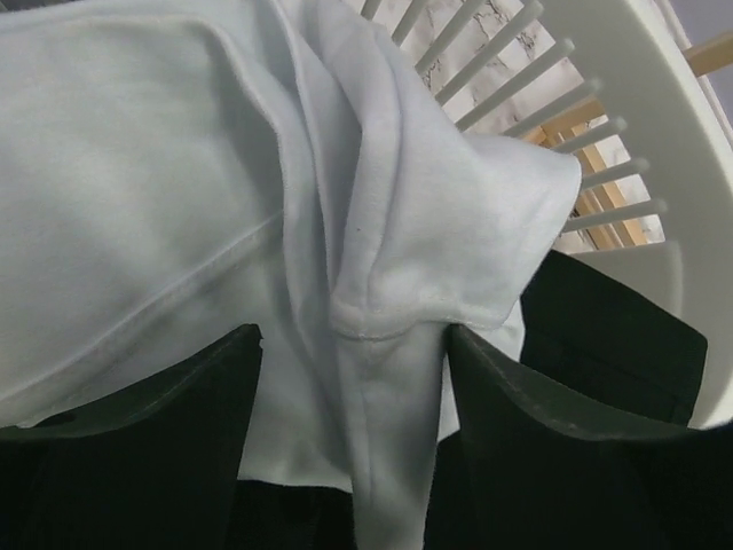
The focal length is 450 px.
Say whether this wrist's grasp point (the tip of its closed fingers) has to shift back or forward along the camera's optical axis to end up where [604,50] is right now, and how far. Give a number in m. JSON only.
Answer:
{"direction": "forward", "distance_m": 0.039}

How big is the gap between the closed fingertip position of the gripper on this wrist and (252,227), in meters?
0.049

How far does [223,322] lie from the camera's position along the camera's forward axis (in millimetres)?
142

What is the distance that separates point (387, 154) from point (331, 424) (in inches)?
3.32

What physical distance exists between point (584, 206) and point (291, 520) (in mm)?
343

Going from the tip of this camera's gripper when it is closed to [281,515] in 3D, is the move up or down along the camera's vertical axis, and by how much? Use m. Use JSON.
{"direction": "down", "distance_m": 0.057}

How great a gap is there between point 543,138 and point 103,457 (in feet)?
1.198

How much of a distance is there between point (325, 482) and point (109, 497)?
0.293 feet

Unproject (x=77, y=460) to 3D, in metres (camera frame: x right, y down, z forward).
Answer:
(-0.039, 0.024, 0.059)

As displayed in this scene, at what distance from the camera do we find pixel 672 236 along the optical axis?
20.8 cm

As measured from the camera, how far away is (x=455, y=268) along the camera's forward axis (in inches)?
5.06

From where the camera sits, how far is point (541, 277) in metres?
0.179

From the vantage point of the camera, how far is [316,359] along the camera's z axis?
141mm

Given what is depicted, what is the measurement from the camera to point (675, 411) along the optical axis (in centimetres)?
15.8

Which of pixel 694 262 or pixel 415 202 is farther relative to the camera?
pixel 694 262

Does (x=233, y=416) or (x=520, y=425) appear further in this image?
(x=233, y=416)

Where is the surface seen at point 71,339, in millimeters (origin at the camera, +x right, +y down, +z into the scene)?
(-82, 16, 123)

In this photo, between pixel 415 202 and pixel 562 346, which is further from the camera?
pixel 562 346

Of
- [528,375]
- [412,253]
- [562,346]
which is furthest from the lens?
[562,346]

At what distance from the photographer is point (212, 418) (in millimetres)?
106

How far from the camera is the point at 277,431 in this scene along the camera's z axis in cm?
14.1

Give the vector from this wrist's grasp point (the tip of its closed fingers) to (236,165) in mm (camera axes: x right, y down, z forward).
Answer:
(-39, -58, 3)

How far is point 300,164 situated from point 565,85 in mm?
340

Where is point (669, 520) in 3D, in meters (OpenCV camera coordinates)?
(0.030, 0.024, 0.044)

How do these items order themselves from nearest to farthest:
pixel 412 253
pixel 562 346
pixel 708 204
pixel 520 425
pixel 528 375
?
pixel 520 425, pixel 528 375, pixel 412 253, pixel 562 346, pixel 708 204

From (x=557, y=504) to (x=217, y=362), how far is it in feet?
0.268

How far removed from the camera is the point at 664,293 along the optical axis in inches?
8.47
